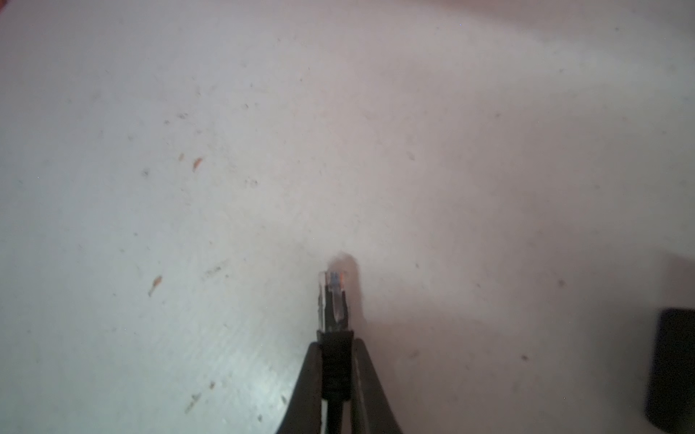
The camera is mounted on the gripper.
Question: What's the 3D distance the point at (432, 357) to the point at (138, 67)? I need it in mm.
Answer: 242

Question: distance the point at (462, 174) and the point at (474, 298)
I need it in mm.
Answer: 48

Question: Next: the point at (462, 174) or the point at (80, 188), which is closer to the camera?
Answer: point at (462, 174)

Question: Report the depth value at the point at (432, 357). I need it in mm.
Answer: 93

